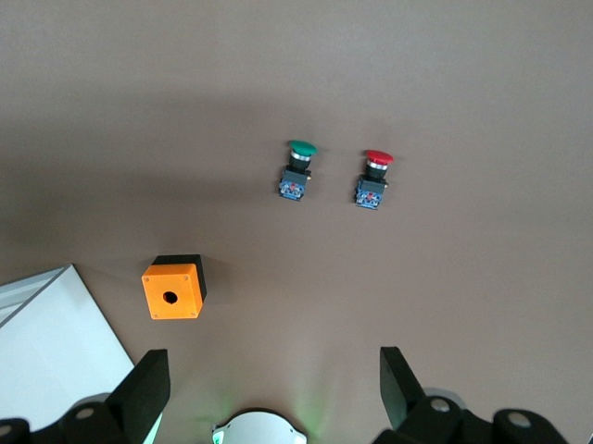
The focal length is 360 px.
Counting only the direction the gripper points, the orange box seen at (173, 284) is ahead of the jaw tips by 358 mm.
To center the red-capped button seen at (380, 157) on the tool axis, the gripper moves 125 mm to the right and 111 mm up.
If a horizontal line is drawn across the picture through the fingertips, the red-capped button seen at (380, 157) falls above it.
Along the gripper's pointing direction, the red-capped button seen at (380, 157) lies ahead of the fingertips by 339 mm.
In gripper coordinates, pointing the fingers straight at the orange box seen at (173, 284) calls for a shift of 169 mm to the left and 72 mm down.
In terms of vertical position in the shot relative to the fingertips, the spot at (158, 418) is further down.
